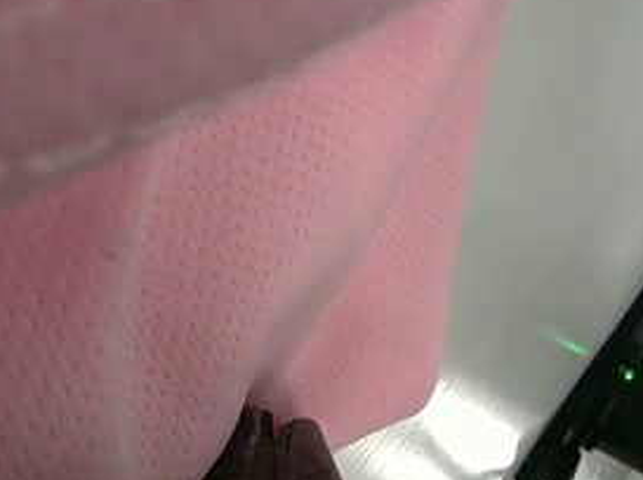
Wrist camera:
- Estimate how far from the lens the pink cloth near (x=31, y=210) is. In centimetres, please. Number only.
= 9.8
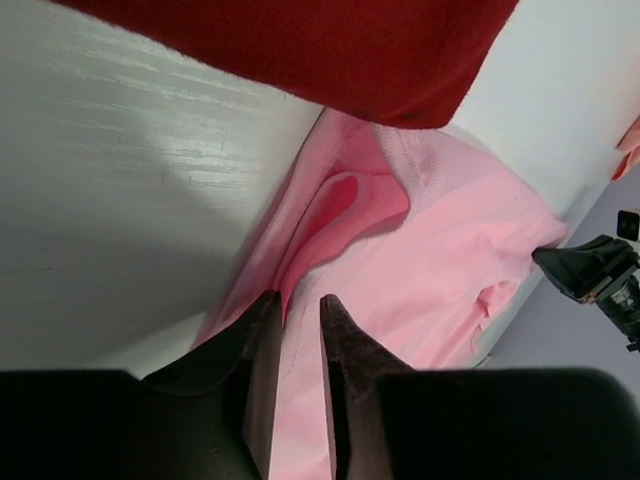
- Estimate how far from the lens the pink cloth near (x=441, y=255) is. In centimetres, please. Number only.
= 26.3
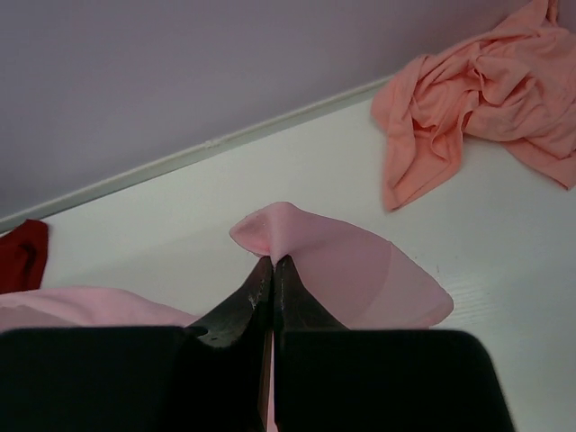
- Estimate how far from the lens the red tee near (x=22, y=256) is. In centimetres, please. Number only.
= 63.4
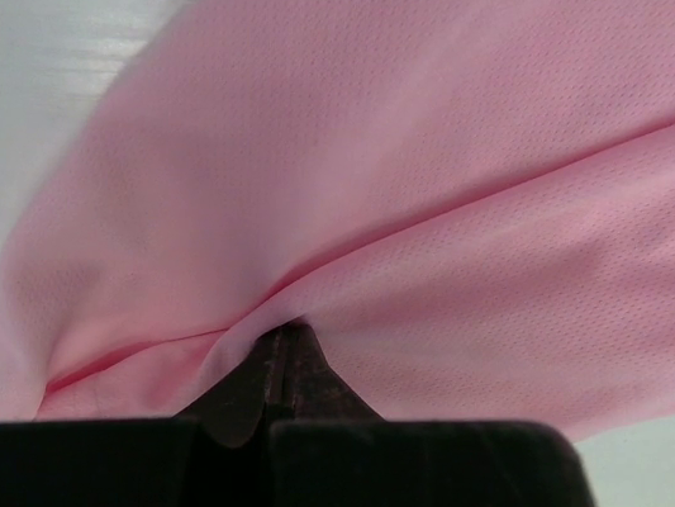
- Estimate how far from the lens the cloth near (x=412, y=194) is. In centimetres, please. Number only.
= 12.4
